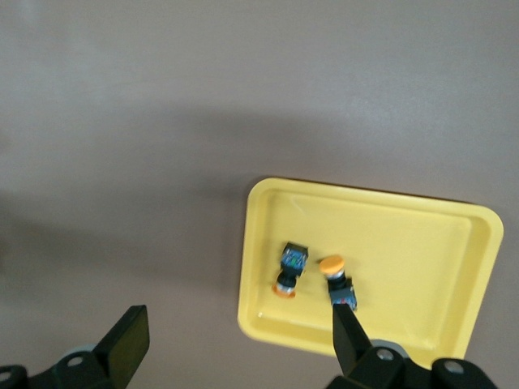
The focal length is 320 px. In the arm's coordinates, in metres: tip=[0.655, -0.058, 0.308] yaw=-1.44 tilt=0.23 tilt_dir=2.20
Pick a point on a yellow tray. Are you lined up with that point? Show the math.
Yellow tray: at (418, 254)
Going straight down, the gripper lands at: (293, 192)
Error right in the image ≈ 0.180 m
Error up in the image ≈ -0.092 m
Image right, in the arm's axes = (cos(yaw), sin(yaw)) = (cos(-1.44), sin(-1.44)) = (0.130, -0.991)
Image up, in the arm's axes = (-sin(yaw), cos(yaw)) = (0.991, 0.130)
Move = error right × image right + error up × image up = 0.180 × (0.130, -0.991) + (-0.092) × (0.991, 0.130) = (-0.068, -0.190) m
New position = tip + move = (0.655, -0.058) + (-0.068, -0.190) = (0.587, -0.248) m
Distance to move = √((-0.068)² + (-0.190)²) = 0.202 m
Lined up (within 0.02 m)? 0.202 ≥ 0.02, so no
